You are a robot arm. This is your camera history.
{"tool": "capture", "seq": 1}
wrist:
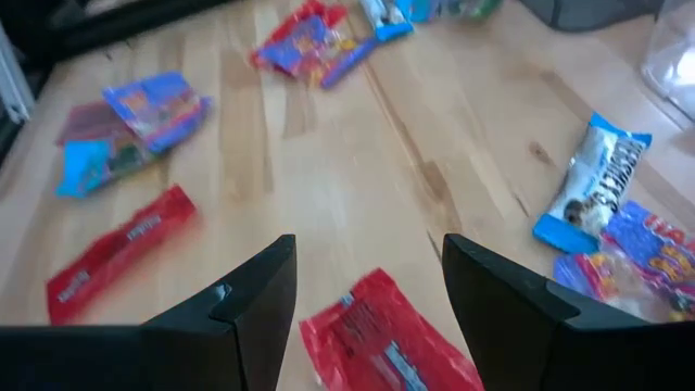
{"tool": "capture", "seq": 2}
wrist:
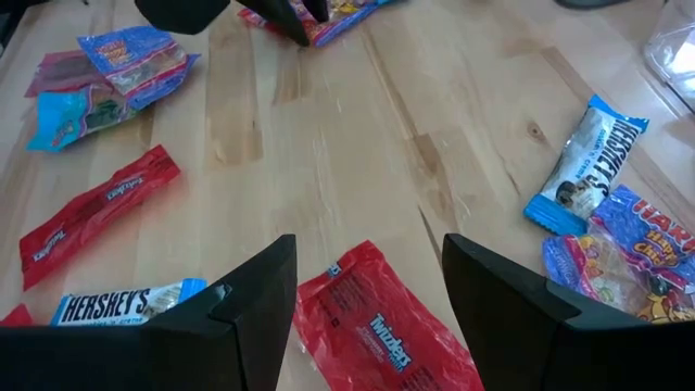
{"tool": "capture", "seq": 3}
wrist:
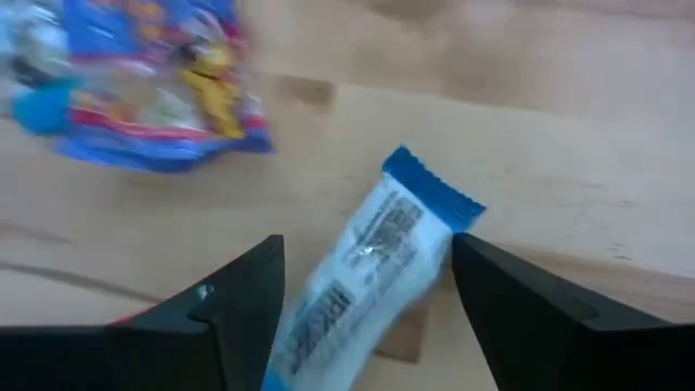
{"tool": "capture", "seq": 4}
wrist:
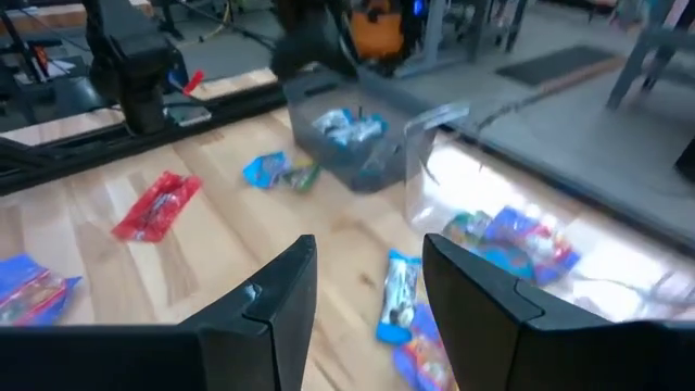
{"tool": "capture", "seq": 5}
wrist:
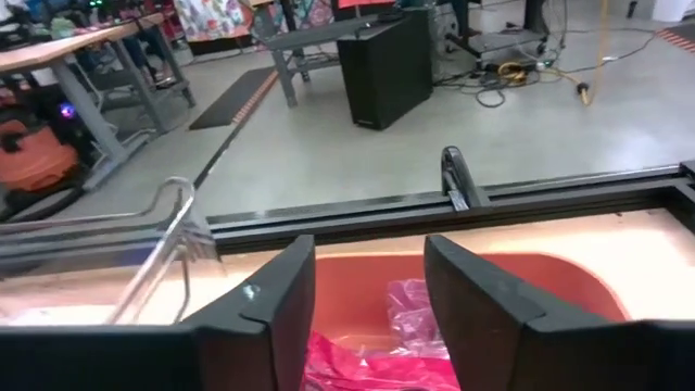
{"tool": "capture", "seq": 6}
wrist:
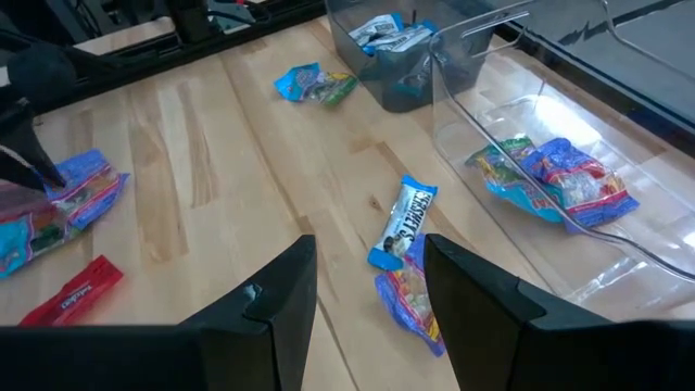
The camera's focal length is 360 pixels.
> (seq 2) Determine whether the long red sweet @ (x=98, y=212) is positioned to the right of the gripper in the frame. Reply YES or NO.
NO
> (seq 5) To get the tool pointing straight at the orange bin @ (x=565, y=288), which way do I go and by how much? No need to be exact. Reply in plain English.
For the TCP to aim directly at the orange bin @ (x=565, y=288), the required in-plane correction is 9 centimetres to the right and 4 centimetres down.
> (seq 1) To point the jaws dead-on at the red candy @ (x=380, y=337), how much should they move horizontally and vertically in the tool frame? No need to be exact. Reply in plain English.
Aiming the tool tip at the red candy @ (x=380, y=337) without moving forward requires 1 centimetre to the right and 7 centimetres down.
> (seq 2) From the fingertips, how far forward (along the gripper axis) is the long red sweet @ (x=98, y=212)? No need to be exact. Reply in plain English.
Along the tool axis, the long red sweet @ (x=98, y=212) sits beyond the tool tip by 11 centimetres.
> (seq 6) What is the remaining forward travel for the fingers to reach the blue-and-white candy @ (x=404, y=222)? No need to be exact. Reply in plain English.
Moving straight along its axis, the tool tip reaches the level of the blue-and-white candy @ (x=404, y=222) after 18 centimetres.
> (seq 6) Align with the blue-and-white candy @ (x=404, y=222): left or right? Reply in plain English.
Compared with the jaws, the blue-and-white candy @ (x=404, y=222) is off to the right.
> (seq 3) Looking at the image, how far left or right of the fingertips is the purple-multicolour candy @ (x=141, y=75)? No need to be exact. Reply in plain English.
With respect to the gripper tips, the lateral displacement of the purple-multicolour candy @ (x=141, y=75) is 8 centimetres to the left.
